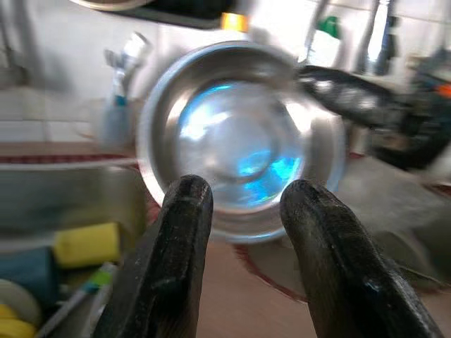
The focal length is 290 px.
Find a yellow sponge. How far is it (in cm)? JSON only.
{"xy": [88, 246], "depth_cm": 44.0}
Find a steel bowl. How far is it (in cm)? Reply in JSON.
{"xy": [227, 119], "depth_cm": 20.2}
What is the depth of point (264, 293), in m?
0.23
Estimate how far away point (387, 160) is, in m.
0.19
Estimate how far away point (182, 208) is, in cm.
7.6
